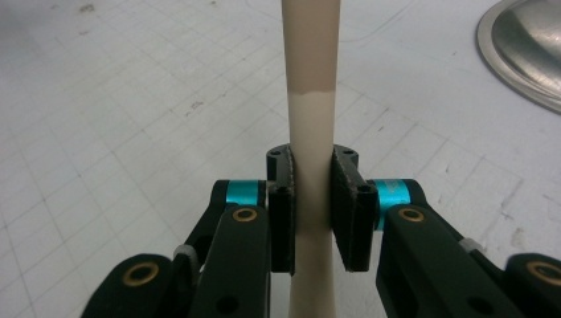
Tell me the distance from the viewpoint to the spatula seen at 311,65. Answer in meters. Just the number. 0.077
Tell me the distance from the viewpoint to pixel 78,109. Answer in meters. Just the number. 0.225
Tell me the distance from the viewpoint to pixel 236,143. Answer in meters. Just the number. 0.182
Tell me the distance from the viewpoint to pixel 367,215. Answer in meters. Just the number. 0.074
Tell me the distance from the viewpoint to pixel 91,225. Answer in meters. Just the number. 0.163
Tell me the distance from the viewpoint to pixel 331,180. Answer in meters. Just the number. 0.092
